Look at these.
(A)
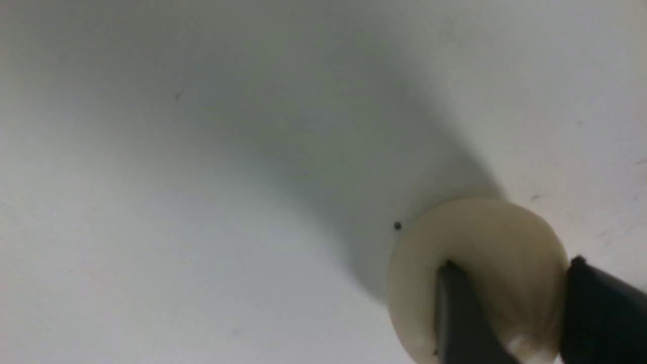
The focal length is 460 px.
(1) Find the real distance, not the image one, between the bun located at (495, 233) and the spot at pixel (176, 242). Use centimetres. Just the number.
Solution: 9.5
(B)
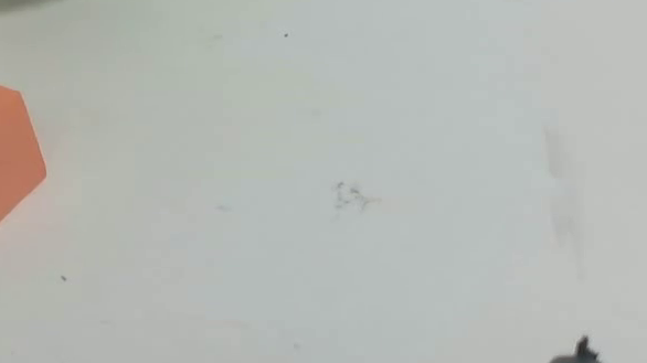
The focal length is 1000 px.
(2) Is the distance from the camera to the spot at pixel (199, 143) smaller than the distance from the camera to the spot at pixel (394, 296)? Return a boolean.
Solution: false
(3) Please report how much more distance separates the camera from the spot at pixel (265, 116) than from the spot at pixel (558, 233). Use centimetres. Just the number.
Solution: 4.8
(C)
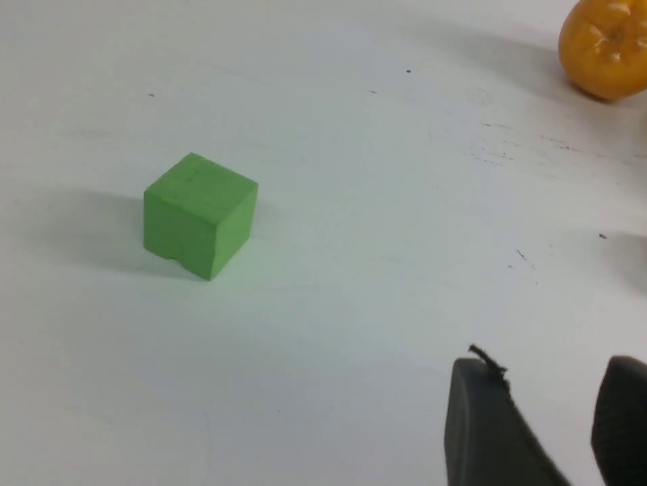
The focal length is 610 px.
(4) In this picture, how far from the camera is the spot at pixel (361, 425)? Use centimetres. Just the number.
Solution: 23.4
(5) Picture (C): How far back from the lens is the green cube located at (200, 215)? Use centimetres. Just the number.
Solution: 24.5
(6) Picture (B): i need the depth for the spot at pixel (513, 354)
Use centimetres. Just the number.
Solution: 26.6
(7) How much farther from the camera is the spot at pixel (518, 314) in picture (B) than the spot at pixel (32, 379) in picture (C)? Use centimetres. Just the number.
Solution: 5.8
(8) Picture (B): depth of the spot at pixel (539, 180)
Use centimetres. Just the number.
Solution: 31.3
